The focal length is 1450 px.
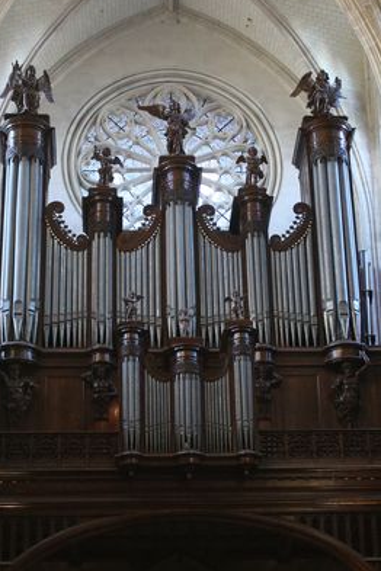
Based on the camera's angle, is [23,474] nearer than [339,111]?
Yes

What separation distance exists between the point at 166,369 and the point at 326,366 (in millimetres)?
2164

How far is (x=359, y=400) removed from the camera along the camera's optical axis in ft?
62.3

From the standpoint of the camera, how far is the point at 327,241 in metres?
20.0

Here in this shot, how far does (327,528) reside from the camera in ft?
58.3

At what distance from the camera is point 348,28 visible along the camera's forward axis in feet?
76.1

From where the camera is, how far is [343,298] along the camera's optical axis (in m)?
19.5

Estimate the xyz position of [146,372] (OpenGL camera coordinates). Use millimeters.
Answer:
(-561, -1104, -18361)

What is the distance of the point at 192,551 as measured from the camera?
20.7 meters

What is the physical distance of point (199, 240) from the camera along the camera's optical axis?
20224 millimetres

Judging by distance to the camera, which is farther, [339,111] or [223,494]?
[339,111]

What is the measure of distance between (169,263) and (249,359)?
7.28ft

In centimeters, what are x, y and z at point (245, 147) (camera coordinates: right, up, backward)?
(91, 231, -2437)

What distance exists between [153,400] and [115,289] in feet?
7.00

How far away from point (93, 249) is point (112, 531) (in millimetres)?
4156

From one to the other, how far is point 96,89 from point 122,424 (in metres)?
8.39

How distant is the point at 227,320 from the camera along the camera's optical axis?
63.0 feet

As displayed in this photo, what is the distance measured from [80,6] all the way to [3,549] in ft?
31.5

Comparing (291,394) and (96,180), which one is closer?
(291,394)

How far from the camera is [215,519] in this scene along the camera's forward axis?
1774 cm

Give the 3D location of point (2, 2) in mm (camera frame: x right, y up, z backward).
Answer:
(-2647, 3983, -20575)
